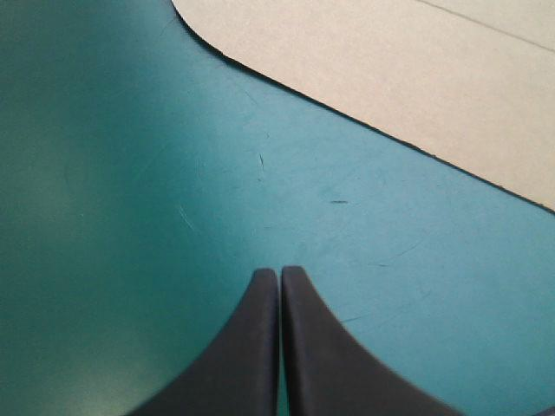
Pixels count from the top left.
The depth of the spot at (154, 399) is 6.3 centimeters.
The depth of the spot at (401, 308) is 20.2 centimeters.
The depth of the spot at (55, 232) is 22.7 centimeters.
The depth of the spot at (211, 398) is 6.2 centimeters.
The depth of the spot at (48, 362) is 20.9 centimeters.
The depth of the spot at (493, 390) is 18.9 centimeters.
